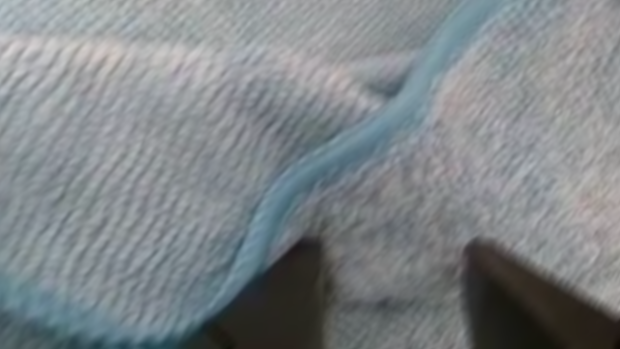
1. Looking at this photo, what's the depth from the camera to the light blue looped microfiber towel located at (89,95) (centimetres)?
9.8 cm.
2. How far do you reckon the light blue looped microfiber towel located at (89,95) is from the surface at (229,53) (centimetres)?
2.3 cm.
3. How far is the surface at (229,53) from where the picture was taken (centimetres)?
10.8 cm.
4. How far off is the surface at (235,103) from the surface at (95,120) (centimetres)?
2.1 cm.
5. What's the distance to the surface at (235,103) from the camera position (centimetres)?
10.5 cm.
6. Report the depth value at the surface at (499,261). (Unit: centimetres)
9.5 cm.
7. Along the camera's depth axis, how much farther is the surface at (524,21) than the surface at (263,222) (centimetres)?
2.2 cm.
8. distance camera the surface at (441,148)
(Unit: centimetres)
10.9 cm.
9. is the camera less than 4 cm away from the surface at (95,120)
No.
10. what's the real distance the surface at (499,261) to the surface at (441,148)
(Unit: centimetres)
2.3 cm.
